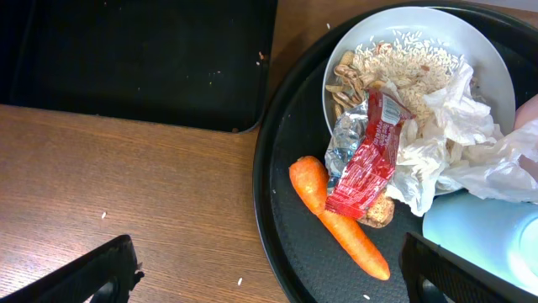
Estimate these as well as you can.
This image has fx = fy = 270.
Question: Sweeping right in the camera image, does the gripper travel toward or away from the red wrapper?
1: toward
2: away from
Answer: 1

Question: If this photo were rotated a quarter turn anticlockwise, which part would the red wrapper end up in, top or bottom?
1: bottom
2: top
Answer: 2

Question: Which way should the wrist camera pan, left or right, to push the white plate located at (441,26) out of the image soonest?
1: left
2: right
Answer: 1

